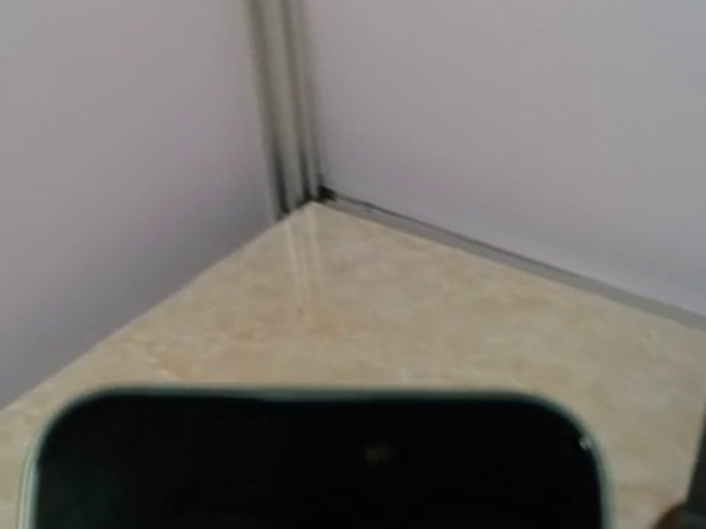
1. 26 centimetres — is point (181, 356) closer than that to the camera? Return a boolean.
false
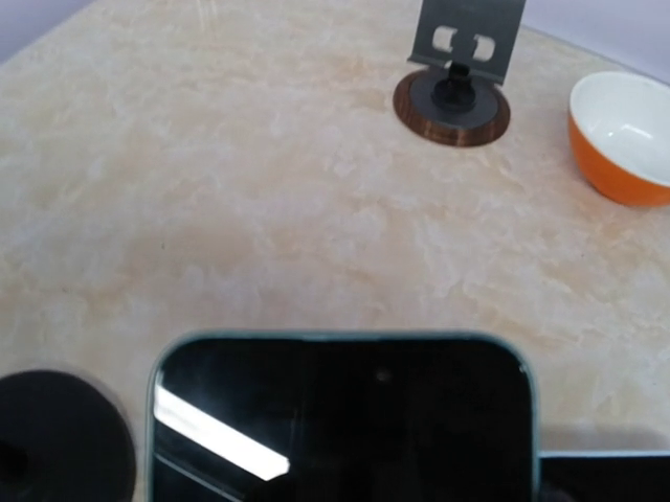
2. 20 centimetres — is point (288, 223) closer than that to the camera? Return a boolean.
false
